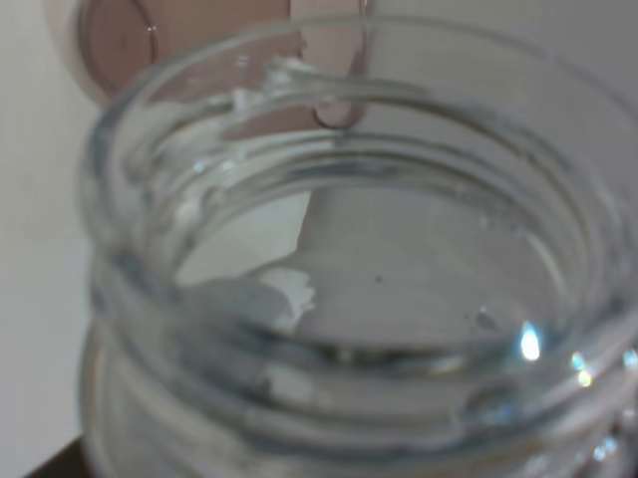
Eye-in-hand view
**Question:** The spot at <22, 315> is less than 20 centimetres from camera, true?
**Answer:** nope

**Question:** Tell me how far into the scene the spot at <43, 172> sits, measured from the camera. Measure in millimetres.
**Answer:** ~259 millimetres

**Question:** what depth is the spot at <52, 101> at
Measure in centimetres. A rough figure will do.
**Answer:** ~26 centimetres

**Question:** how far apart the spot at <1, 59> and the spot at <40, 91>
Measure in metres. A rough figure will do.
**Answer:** ~0.02 metres

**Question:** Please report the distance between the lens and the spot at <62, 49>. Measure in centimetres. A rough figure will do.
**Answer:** ~25 centimetres

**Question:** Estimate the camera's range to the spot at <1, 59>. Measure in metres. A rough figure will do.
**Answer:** ~0.24 metres

